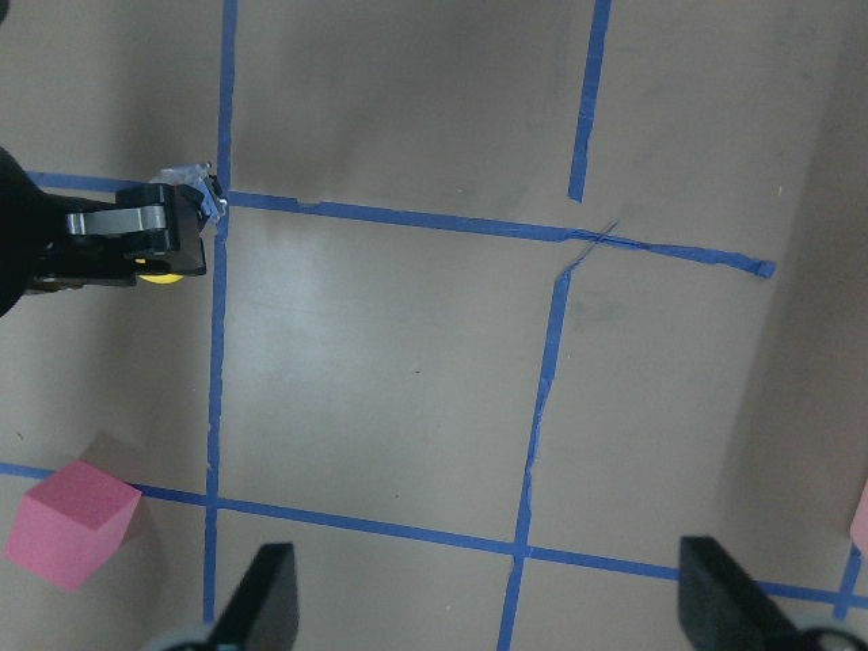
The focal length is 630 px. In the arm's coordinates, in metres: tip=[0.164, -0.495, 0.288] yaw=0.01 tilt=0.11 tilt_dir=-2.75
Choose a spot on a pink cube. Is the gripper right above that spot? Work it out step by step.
Pink cube: at (73, 516)
Going straight down, the gripper lands at: (500, 348)
Offset right in the picture ≈ -0.302 m
Offset up in the picture ≈ -0.111 m
Picture right, in the arm's axes = (cos(yaw), sin(yaw)) = (cos(0.01), sin(0.01)) = (1.000, 0.010)
Picture up, in the arm's axes = (-sin(yaw), cos(yaw)) = (-0.010, 1.000)
Move = offset right × picture right + offset up × picture up = -0.302 × (1.000, 0.010) + (-0.111) × (-0.010, 1.000) = (-0.301, -0.114) m
Target = tip + move = (0.164, -0.495) + (-0.301, -0.114) = (-0.137, -0.609) m
Distance to move = √((-0.301)² + (-0.114)²) = 0.322 m
Lined up (within 0.02 m)? 0.322 ≥ 0.02, so no
